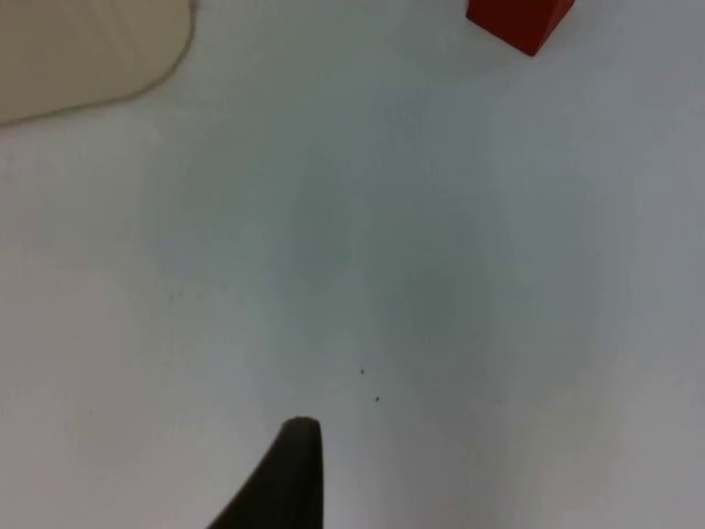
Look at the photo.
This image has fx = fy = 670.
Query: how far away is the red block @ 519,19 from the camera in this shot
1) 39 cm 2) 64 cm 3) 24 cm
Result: 1
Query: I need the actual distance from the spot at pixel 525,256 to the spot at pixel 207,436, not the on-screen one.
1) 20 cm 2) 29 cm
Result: 1
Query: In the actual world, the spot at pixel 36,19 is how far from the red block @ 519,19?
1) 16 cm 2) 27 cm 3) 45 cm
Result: 2
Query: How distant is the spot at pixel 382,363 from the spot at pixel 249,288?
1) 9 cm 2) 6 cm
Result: 1
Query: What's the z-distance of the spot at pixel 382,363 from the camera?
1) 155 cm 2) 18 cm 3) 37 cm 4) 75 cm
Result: 3
